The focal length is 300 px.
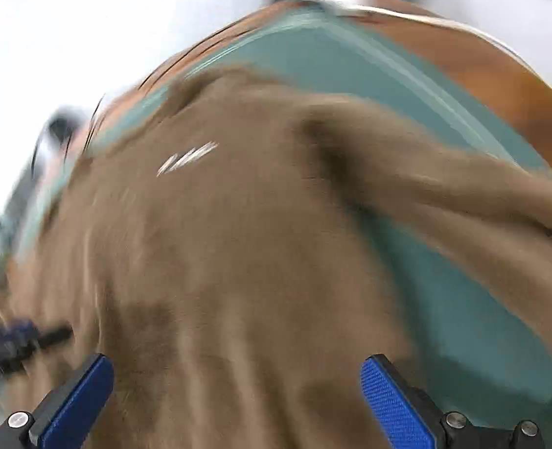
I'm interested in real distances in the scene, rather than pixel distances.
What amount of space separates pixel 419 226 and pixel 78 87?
7.287 feet

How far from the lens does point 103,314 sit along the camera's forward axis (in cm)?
22.7

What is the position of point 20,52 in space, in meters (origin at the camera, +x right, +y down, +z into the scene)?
(-1.591, -1.254, 1.210)

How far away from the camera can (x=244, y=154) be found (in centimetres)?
24.0

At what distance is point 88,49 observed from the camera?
4.689ft

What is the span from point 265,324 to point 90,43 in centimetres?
209.5

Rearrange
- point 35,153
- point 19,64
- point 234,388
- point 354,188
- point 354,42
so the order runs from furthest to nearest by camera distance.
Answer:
point 35,153 > point 19,64 > point 354,42 > point 354,188 > point 234,388

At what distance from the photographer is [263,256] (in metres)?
0.189

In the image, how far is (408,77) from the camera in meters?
0.245

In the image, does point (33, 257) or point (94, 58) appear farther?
point (94, 58)

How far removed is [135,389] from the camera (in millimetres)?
172

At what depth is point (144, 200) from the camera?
28.1 centimetres

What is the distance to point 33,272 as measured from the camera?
0.349m

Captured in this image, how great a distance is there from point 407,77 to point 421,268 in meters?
0.194

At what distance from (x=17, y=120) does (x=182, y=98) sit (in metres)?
2.246

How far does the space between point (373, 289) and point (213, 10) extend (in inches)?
77.82

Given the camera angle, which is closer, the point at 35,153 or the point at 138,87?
the point at 138,87

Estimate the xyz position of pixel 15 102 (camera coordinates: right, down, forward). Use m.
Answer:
(-1.813, -1.000, 1.451)

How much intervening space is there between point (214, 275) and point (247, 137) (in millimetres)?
120

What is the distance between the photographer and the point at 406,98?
0.230 m

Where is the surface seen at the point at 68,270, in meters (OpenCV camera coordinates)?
(-0.247, 0.048, 0.297)

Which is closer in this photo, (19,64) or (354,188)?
(354,188)

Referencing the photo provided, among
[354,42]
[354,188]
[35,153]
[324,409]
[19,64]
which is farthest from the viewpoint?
[35,153]
